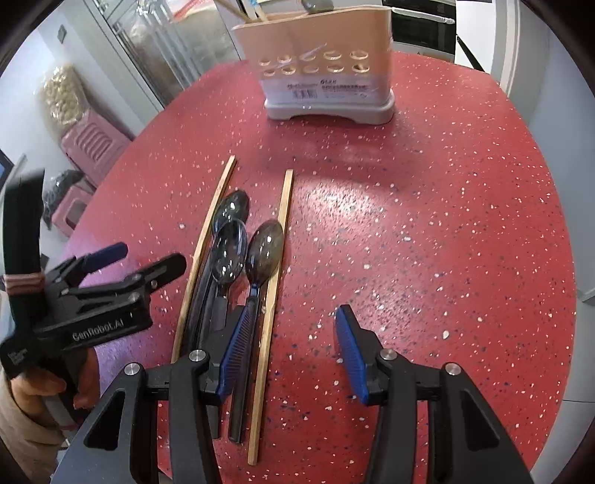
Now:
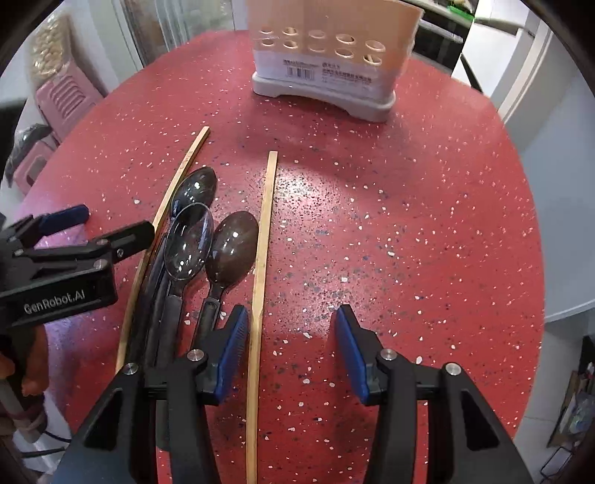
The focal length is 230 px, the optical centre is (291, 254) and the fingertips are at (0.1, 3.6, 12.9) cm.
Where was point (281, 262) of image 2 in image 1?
[310, 259]
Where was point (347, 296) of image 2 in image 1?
[370, 280]
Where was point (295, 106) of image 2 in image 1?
[307, 124]
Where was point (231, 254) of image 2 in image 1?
[267, 257]
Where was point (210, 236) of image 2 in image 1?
[246, 246]
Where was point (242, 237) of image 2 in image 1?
[275, 241]
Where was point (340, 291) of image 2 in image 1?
[363, 277]
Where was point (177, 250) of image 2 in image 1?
[219, 257]
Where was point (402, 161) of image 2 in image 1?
[409, 155]
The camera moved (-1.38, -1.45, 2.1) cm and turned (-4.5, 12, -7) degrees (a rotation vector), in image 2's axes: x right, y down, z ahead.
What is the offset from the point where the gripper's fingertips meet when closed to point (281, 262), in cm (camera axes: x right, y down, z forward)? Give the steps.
Same point in image 1: (310, 259)
Lens distortion: small
Corrected for the turn = (310, 259) rotated by (4.5, -12, 7) degrees = (262, 240)
Disparity in y = 240 - 262 = -22 px
Pixels from centre = 240 - 254 = -14 px
Depth = (focal length × move down - pixels from centre × move ahead) / disparity = (230 × (-1.45) - (-14) × 2.1) / (-22) = (-333.5 - (-29.4)) / (-22) = -304.1 / (-22) = 13.8 cm
Right of the camera = (x - centre x) × depth / focal length = (281 - 291) × 13.8 / 230 = -0.6 cm
Down from the camera = (y - centre y) × depth / focal length = (262 - 254) × 13.8 / 230 = 0.5 cm
Offset = (right, down, depth) - fingertips = (-0.6, 0.5, 13.8) - (0.1, 3.6, 12.9) = (-0.7, -3.1, 0.9) cm
Would the fingertips close on that exact spot? no
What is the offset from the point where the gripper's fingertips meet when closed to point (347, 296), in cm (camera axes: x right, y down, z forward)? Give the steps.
Same point in image 1: (370, 280)
Lens distortion: too large to triangulate
Depth by eye ≈ 13.1 cm
Right of the camera = (x - centre x) × depth / focal length = (347 - 291) × 13.1 / 230 = 3.2 cm
Down from the camera = (y - centre y) × depth / focal length = (296 - 254) × 13.1 / 230 = 2.4 cm
Offset = (right, down, depth) - fingertips = (3.2, 2.4, 13.1) - (0.1, 3.6, 12.9) = (3.1, -1.2, 0.2) cm
Would the fingertips close on that exact spot? maybe
